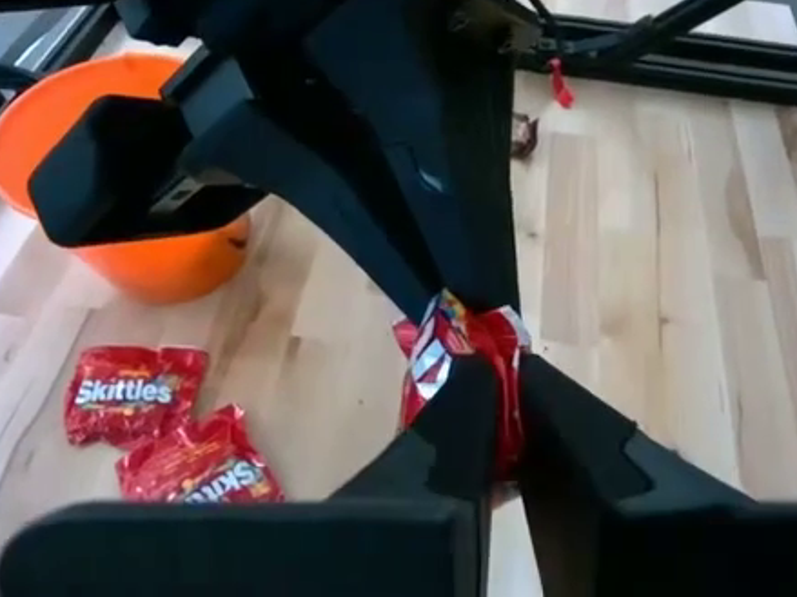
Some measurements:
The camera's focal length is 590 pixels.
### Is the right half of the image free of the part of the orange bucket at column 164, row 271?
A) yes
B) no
A)

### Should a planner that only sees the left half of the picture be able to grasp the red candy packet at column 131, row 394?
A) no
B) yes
B)

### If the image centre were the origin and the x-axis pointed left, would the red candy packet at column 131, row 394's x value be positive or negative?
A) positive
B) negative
A)

